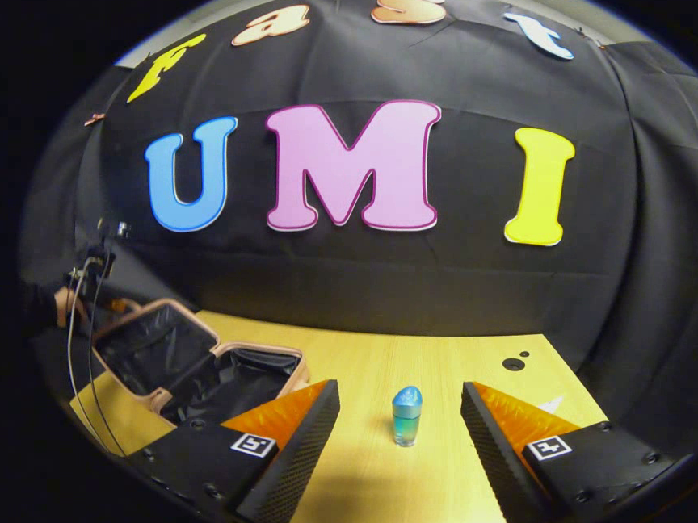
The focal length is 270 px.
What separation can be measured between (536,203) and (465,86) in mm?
328

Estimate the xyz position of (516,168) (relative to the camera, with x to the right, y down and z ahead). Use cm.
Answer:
(32.9, -22.5, 41.5)

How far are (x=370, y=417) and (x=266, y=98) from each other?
29.56 inches

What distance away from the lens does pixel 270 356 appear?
48.7 centimetres

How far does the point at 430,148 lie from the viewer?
17.13 inches

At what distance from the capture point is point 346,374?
0.497m

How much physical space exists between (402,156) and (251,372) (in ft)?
1.931

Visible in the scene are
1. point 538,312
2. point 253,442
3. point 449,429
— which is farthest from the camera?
point 538,312

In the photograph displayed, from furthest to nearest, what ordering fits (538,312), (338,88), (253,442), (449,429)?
1. (538,312)
2. (338,88)
3. (449,429)
4. (253,442)

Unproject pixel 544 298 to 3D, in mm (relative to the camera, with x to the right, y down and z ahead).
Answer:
(477, 101, 499)

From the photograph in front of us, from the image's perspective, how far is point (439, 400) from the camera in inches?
15.38

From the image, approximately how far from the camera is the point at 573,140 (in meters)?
0.359

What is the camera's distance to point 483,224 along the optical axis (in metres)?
0.469

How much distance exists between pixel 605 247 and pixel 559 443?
2.279ft

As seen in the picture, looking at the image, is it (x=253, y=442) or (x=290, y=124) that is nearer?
(x=253, y=442)

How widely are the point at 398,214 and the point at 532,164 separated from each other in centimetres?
31.8

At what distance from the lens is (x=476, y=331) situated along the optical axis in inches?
22.63

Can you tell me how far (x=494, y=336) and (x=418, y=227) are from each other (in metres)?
0.394

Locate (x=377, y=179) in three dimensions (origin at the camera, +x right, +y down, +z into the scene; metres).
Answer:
(0.050, -0.178, 0.470)

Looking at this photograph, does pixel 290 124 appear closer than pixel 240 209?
Yes

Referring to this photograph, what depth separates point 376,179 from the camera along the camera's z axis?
1.544ft

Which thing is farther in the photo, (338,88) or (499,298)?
(499,298)

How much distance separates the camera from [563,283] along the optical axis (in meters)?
0.474
